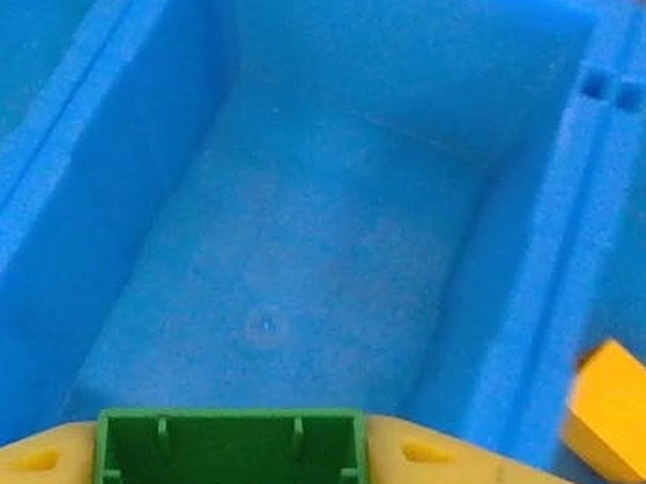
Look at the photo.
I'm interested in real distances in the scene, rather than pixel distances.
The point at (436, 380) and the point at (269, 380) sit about 2.9 inches from each other.
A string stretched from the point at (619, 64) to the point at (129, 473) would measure 8.0 inches.
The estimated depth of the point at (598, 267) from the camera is 8.4 inches.
